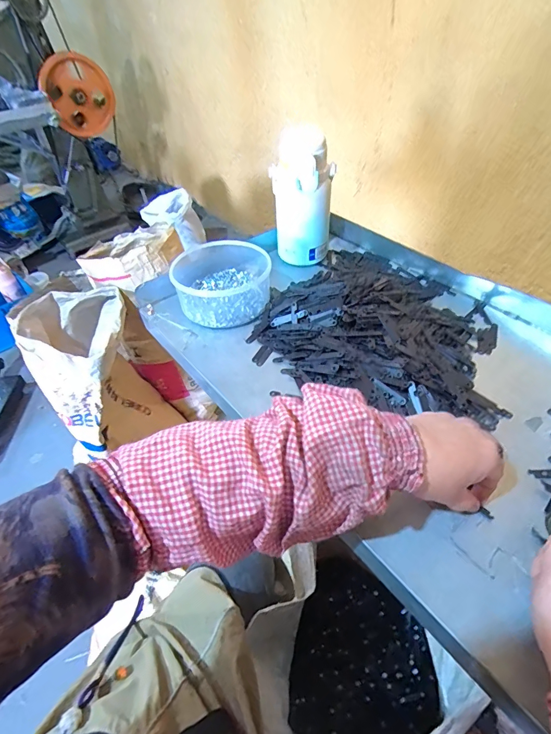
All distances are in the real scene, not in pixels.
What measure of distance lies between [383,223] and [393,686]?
1.498 m

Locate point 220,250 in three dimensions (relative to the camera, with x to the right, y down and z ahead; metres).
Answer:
(-0.092, -0.193, 0.658)

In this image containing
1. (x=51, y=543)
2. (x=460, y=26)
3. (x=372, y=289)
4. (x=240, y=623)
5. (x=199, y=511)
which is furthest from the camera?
(x=460, y=26)

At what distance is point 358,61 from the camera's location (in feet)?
4.487

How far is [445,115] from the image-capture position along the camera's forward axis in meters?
1.229

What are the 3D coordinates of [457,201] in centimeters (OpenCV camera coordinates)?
(61.1, -55.5, 133.6)

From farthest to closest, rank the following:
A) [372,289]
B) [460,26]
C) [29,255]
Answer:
[29,255], [460,26], [372,289]

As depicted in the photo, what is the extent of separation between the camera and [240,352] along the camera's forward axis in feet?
1.812

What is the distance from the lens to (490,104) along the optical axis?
1114 millimetres

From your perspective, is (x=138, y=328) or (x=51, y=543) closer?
(x=51, y=543)

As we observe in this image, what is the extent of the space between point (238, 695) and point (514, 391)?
456 millimetres

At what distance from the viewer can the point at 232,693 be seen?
42.2 centimetres

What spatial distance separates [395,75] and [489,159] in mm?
427

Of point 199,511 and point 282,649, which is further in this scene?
point 282,649

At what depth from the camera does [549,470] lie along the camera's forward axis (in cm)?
39.5

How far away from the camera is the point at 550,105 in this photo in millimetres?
1009

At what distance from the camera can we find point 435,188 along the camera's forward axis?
137.7 centimetres

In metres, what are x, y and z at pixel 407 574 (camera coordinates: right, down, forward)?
(0.111, 0.175, 0.336)

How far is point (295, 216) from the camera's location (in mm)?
650

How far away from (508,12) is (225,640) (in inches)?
57.91

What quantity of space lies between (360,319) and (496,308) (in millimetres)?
212

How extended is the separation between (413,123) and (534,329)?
1100 mm
